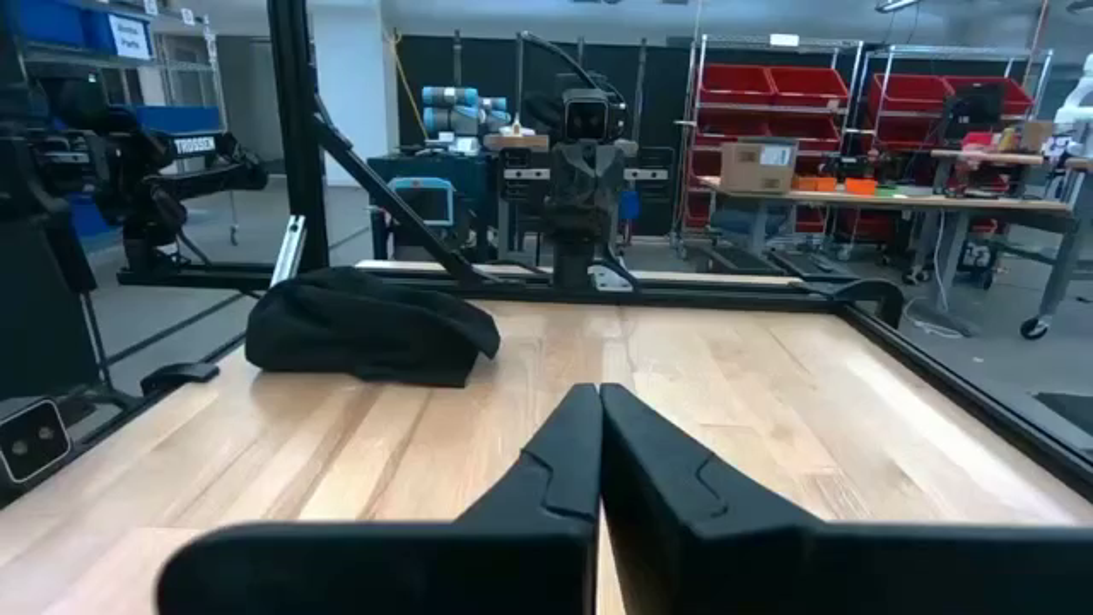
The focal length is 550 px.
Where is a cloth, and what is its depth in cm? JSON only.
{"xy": [335, 322], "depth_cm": 51.3}
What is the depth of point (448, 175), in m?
2.577
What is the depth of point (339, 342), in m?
0.516
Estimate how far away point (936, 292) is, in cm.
336.4
